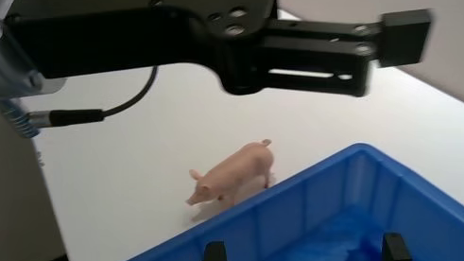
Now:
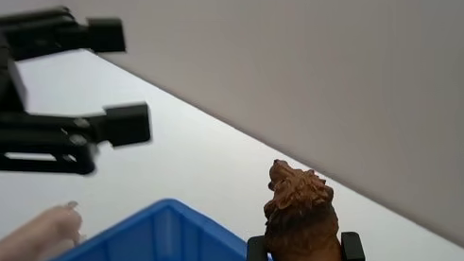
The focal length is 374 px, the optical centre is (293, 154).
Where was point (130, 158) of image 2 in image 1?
[308, 102]
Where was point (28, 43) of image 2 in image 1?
out of view
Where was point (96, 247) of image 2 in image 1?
[297, 185]
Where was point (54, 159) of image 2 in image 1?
[327, 75]
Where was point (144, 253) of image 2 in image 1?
[334, 198]
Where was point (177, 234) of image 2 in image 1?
[368, 183]
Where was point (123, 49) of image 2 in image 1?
out of view
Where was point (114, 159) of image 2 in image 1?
[293, 103]
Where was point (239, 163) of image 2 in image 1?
[420, 113]
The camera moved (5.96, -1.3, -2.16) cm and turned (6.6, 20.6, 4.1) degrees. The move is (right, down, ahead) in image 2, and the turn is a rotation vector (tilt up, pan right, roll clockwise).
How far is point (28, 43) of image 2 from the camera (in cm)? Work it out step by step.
Match in image 1: out of view, so can't triangulate
Depth ≈ 19.0 cm
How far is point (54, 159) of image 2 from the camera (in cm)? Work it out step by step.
Match in image 1: (327, 75)
Lens distortion: small
Without the rotation = (327, 75) rotated by (-6.6, -20.6, -4.1) degrees = (186, 120)
Shift in x = 186 - 54 = 132 px
Pixels from centre = 186 - 293 = -107 px
Depth = (focal length × move right - pixels from centre × move ahead) / shift = (374 × 5.96 - (-107) × (-2.16)) / 132 = (2229.04 - 231.12) / 132 = 1997.92 / 132 = 15.1 cm
